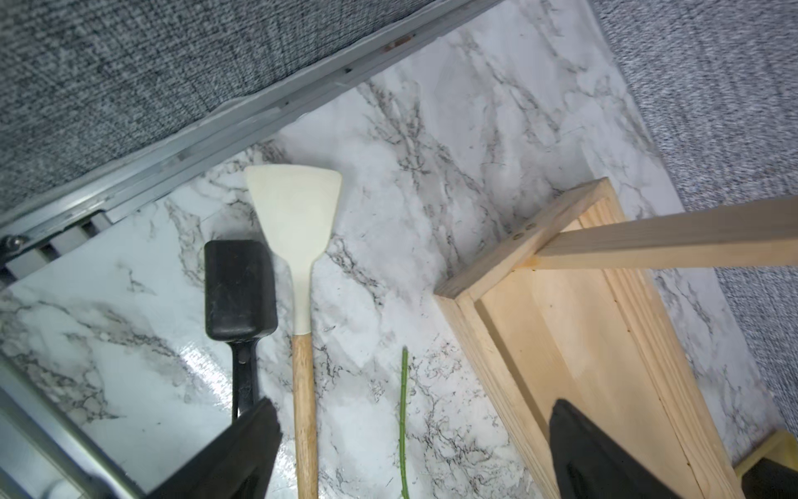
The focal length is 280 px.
Judging by the photo, are the gripper fingertips left of the wooden handle near column 300, row 342 or right of it?
Answer: Right.
Name the horizontal side of the wooden-handled spatula near column 295, row 193, as seen in the picture, where the gripper is.
Answer: Right.
Assuming the wooden handle near column 300, row 342 stays put, should the wooden-handled spatula near column 295, row 193 be carried down or up in the picture to reach it?
Answer: Down.
Is 3 inches of forward travel enough to carry the fingertips beyond the point where they line up with the wooden handle near column 300, row 342?
Answer: No.
